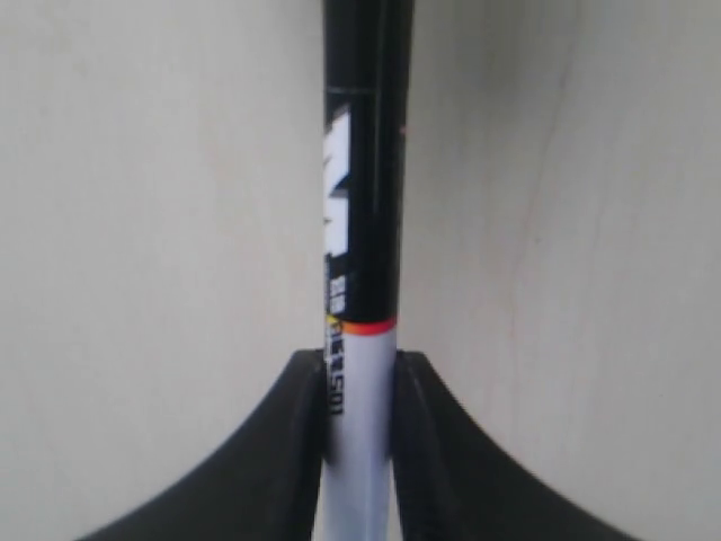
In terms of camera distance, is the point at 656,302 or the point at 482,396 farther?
the point at 482,396

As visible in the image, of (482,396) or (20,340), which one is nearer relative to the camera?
(482,396)

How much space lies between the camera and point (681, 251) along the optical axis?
127 mm

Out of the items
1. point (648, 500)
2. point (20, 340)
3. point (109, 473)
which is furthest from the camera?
point (109, 473)

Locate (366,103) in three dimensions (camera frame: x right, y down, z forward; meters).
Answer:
(0.001, -0.021, 0.082)

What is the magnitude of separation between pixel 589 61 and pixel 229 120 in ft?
0.303

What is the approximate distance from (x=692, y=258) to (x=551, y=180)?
3.6cm

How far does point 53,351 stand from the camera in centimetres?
24.0

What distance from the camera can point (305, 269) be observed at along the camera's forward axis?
17.0 centimetres

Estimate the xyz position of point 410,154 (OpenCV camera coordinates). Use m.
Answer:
(0.013, -0.023, 0.140)

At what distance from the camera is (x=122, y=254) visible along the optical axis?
19.6cm

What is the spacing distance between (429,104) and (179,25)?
70 mm

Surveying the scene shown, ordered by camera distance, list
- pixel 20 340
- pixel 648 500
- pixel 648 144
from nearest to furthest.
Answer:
pixel 648 144 < pixel 648 500 < pixel 20 340

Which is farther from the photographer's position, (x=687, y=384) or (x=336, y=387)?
(x=687, y=384)

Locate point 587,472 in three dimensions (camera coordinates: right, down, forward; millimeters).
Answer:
(67, 67, 165)

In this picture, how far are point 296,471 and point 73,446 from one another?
0.813 ft

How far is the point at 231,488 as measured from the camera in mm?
68

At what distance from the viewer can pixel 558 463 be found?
0.550 ft

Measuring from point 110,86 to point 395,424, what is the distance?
0.420 ft

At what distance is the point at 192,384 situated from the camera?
217 mm

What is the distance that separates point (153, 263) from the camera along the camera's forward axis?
0.193 meters

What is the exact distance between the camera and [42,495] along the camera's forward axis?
1.020ft

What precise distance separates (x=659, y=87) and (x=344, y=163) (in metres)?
0.072
